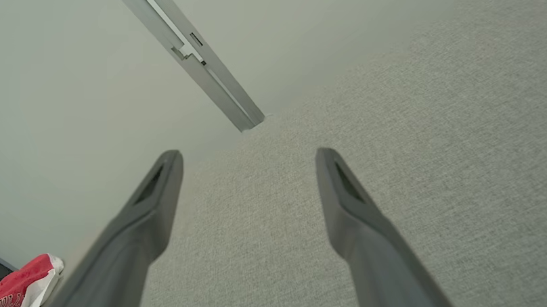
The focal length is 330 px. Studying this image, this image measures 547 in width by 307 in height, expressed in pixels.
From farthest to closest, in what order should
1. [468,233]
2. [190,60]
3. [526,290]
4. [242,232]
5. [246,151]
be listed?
[190,60] → [246,151] → [242,232] → [468,233] → [526,290]

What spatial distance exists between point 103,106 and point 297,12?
500 mm

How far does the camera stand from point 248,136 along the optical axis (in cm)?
48.9

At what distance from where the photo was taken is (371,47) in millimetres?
722

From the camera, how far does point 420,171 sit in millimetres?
258

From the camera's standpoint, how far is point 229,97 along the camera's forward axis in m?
0.776

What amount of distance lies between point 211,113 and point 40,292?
48.5 cm

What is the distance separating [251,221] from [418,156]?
157 millimetres

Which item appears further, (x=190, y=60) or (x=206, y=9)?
(x=190, y=60)

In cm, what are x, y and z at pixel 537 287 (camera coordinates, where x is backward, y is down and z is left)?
(-17.5, 6.4, -12.7)

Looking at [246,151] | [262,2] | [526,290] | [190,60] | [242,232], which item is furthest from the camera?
[190,60]

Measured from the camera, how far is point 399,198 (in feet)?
0.824

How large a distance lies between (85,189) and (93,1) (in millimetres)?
522

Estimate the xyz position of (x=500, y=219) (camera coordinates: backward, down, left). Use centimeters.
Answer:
(-20.5, 3.7, -12.9)

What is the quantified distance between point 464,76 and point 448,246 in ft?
0.534

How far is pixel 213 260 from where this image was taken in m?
0.320

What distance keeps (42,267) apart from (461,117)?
2.149ft

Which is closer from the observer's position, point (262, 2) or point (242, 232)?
point (242, 232)

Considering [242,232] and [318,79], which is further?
[318,79]

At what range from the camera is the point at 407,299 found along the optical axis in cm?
6.7

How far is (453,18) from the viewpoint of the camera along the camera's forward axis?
1.257 feet

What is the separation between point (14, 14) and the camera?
24.98 inches

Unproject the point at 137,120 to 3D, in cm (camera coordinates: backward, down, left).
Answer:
(-79.3, -8.2, 33.3)
